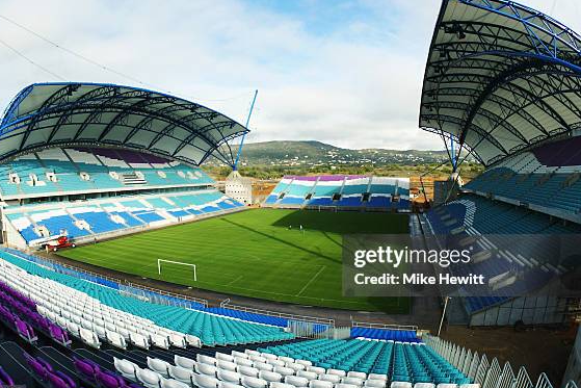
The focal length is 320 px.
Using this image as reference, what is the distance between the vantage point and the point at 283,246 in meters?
32.7

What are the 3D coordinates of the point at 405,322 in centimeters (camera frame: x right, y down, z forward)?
(606, 678, 1702)

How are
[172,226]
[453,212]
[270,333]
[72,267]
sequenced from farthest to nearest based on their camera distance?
[172,226]
[453,212]
[72,267]
[270,333]

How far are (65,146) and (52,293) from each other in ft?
146

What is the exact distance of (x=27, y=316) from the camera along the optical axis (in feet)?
28.2

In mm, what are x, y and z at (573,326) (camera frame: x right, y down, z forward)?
(12719, 5950, 14711)

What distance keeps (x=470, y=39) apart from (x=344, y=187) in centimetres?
4640

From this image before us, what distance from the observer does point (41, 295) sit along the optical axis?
435 inches

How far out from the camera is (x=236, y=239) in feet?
118

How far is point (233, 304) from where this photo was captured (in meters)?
19.3

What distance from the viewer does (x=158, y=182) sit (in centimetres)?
5506

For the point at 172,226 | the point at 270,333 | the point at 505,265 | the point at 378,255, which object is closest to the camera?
the point at 270,333

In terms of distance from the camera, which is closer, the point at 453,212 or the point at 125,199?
the point at 453,212

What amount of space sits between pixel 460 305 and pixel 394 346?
779 centimetres

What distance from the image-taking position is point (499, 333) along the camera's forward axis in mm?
14634

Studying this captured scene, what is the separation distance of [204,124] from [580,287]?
51820 mm

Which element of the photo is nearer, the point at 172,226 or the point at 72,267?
the point at 72,267

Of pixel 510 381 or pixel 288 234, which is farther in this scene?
pixel 288 234

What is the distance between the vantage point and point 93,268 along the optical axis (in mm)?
25707

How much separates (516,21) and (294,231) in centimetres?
2875

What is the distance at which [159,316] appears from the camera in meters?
13.4

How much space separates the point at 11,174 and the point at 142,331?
4177 cm

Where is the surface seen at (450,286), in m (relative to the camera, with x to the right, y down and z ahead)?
(9.78, 5.67, 19.85)
